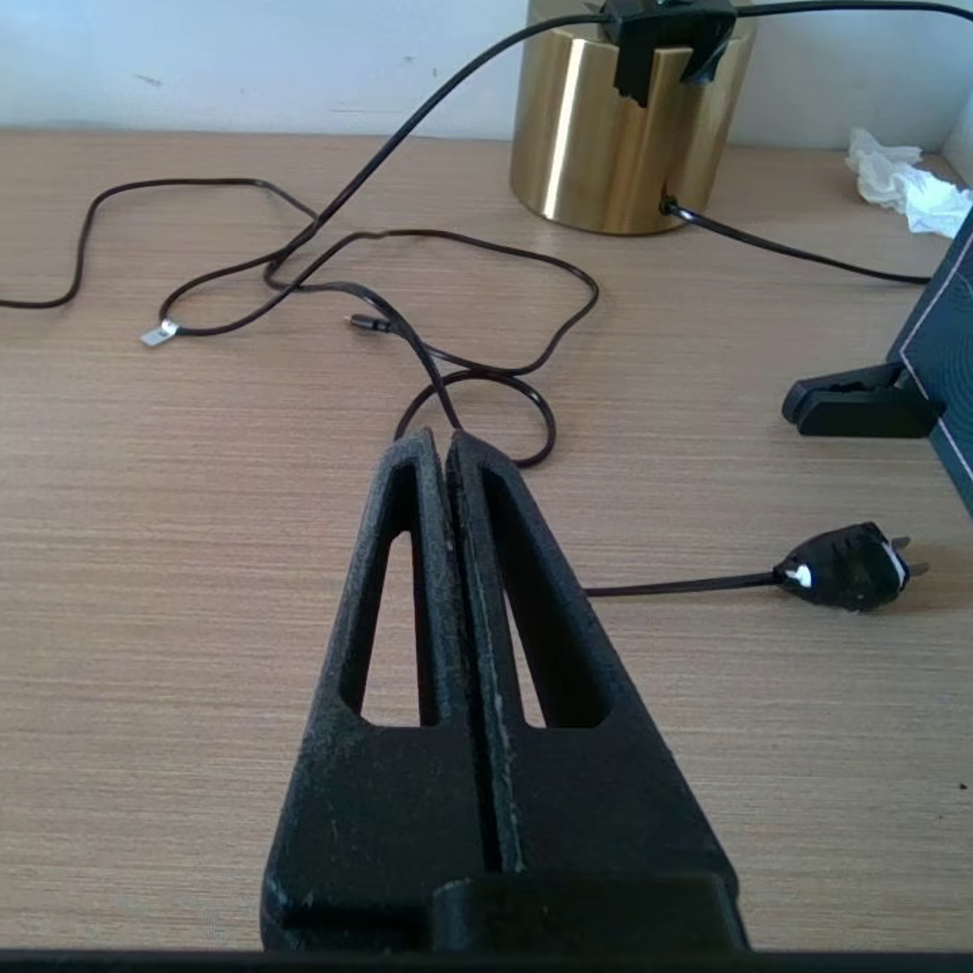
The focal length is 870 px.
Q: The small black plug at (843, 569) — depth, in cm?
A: approximately 34 cm
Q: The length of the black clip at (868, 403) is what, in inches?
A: approximately 3 in
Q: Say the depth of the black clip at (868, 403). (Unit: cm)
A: approximately 40 cm
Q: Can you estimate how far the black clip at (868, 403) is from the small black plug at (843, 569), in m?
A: approximately 0.11 m
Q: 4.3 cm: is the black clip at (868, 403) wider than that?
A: no
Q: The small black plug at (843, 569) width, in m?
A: approximately 0.03 m
